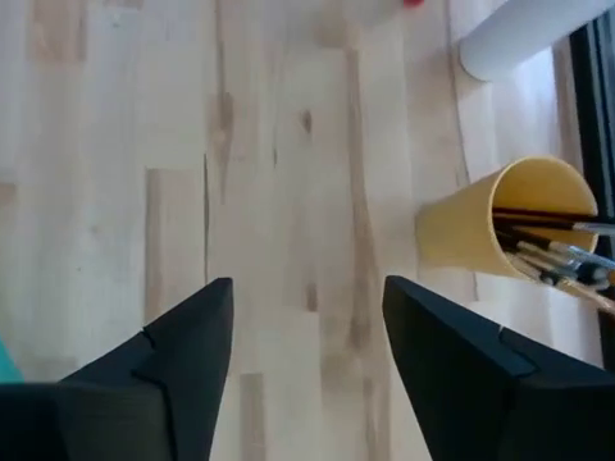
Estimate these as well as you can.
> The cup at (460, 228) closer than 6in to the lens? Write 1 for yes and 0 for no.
0
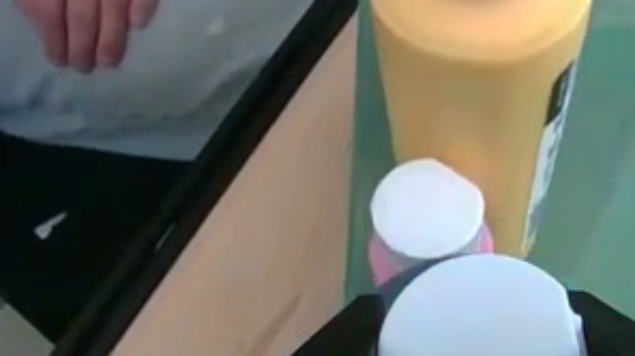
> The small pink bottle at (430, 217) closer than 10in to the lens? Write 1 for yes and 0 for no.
1
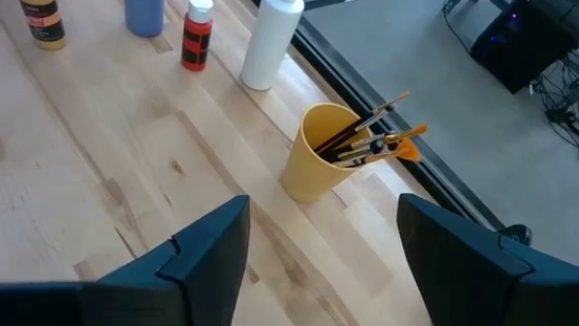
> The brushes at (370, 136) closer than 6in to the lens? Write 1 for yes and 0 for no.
0
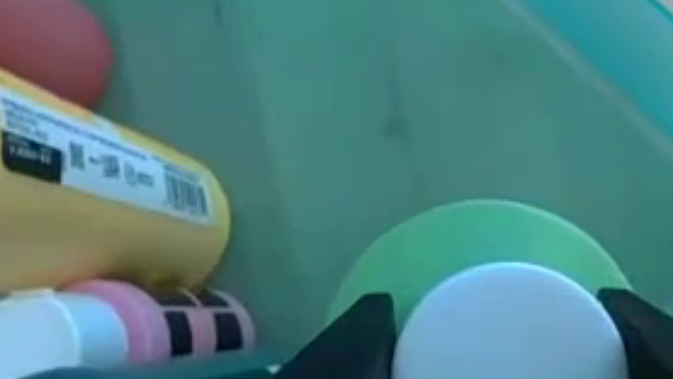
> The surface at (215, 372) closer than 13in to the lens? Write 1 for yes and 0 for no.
1
